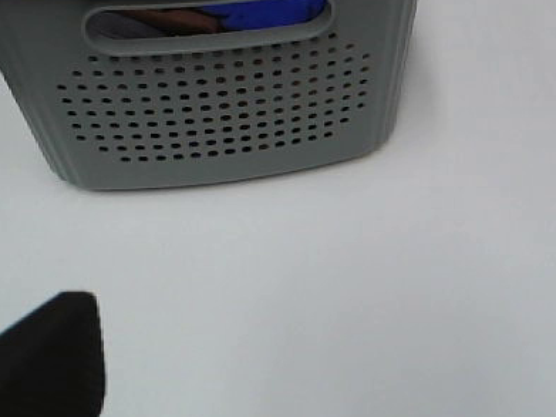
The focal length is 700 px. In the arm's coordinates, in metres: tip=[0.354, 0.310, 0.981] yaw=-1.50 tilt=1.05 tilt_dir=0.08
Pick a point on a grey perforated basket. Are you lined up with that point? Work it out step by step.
Grey perforated basket: at (226, 103)
Where the gripper would land, going straight down: below the image
Error right in the image ≈ -0.060 m
Error up in the image ≈ 0.220 m
Image right, in the arm's axes = (cos(yaw), sin(yaw)) = (cos(-1.50), sin(-1.50)) = (0.071, -0.997)
Image up, in the arm's axes = (-sin(yaw), cos(yaw)) = (0.997, 0.071)
Move = error right × image right + error up × image up = -0.060 × (0.071, -0.997) + 0.220 × (0.997, 0.071) = (0.215, 0.075) m
Goal = tip + move = (0.354, 0.310) + (0.215, 0.075) = (0.569, 0.385) m
Length of the move = √(0.215² + 0.075²) = 0.228 m
Lined up (within 0.02 m)? 0.228 ≥ 0.02, so no
